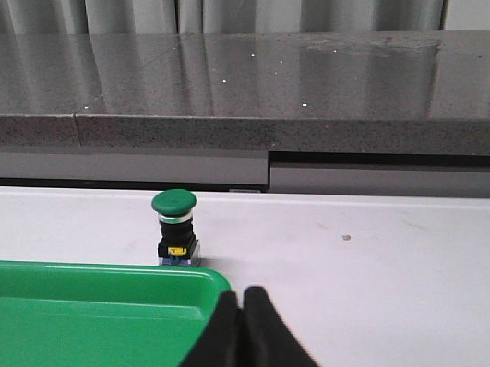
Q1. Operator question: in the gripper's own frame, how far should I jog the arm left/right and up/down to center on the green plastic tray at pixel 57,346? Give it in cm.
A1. 14 centimeters left, 15 centimeters down

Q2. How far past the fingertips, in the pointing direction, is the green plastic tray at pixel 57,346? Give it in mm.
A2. ~184 millimeters

